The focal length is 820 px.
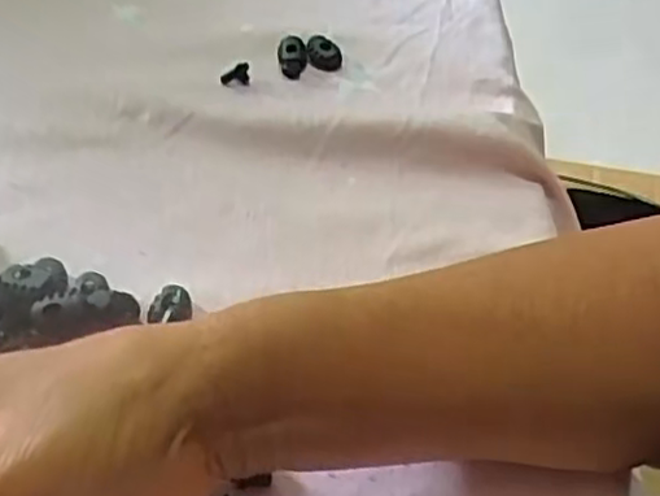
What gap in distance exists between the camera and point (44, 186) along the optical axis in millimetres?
417

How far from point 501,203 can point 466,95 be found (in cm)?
8.0

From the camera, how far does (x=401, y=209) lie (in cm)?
40.3

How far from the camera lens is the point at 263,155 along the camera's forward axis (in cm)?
42.8

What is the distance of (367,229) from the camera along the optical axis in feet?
1.30

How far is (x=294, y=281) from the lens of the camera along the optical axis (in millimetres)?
378

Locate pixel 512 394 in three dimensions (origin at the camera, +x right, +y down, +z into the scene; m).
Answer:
(0.062, 0.049, 0.278)

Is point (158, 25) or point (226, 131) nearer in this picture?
point (226, 131)

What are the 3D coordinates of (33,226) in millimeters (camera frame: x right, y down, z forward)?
(-144, -10, 401)

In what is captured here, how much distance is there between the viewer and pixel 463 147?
416 mm

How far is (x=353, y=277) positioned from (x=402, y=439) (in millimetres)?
121

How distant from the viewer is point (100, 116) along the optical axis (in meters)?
0.45

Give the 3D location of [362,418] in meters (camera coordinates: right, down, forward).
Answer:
(0.011, 0.056, 0.270)

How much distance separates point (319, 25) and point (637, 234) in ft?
0.85

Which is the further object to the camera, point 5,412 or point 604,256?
point 604,256

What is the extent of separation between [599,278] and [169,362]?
157 mm

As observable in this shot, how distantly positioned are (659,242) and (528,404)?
0.275 feet

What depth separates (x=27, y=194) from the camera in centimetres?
41.3

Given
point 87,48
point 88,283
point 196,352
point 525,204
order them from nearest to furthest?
point 196,352 < point 88,283 < point 525,204 < point 87,48

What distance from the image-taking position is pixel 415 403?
0.27 m

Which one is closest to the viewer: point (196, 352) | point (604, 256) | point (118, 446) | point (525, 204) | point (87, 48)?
point (118, 446)

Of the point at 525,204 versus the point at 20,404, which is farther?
the point at 525,204

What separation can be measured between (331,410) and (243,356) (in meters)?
0.04
